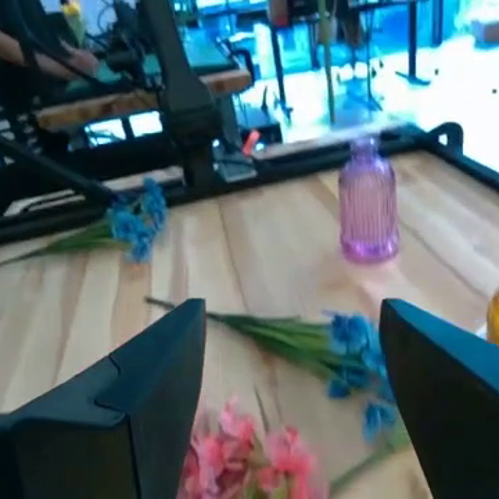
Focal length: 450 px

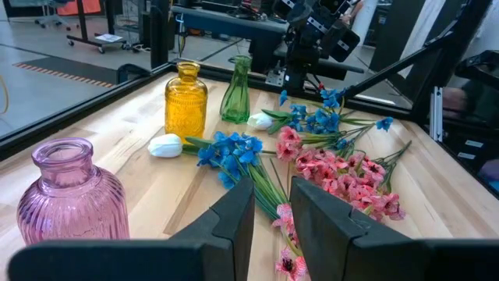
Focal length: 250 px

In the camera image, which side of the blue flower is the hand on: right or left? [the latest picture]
Left.
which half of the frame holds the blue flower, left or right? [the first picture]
Right.
